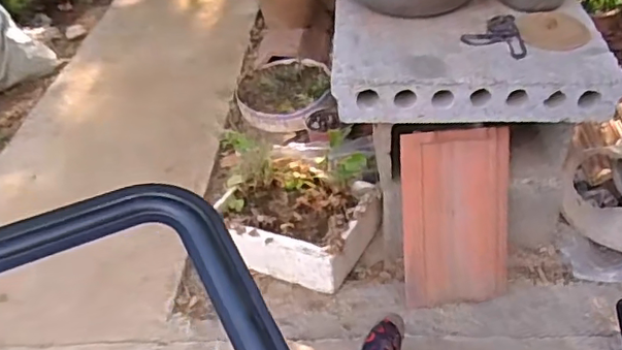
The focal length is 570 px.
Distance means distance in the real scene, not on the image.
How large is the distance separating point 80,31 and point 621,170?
1.802 meters

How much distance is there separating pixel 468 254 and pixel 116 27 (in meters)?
1.534

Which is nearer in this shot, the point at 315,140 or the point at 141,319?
the point at 141,319

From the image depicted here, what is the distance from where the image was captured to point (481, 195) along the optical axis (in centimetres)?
107.7

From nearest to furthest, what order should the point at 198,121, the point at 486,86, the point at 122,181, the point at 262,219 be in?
the point at 486,86, the point at 262,219, the point at 122,181, the point at 198,121

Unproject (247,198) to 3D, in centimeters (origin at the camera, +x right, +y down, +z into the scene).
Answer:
(-12.9, 5.5, 126.5)

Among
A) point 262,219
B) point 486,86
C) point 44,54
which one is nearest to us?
point 486,86

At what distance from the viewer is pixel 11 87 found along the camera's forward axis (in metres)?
1.845

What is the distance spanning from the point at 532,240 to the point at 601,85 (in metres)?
0.409

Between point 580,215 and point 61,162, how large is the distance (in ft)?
4.207

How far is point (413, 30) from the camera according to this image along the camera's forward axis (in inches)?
42.63

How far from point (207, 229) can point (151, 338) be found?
0.965m

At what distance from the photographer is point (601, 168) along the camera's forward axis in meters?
1.430

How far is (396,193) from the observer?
1110 mm

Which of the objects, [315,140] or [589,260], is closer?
[589,260]

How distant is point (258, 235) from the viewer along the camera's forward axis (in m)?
1.160

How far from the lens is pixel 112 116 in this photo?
1713mm

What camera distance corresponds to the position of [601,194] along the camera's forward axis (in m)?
1.329

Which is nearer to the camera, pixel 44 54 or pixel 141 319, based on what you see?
pixel 141 319

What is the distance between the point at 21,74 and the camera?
1861mm

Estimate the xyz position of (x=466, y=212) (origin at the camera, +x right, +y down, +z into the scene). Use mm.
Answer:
(305, 73, 1082)

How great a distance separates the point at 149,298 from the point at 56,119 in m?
0.742

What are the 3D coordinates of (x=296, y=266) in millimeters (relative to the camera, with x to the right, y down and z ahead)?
(-24, 186, 1154)
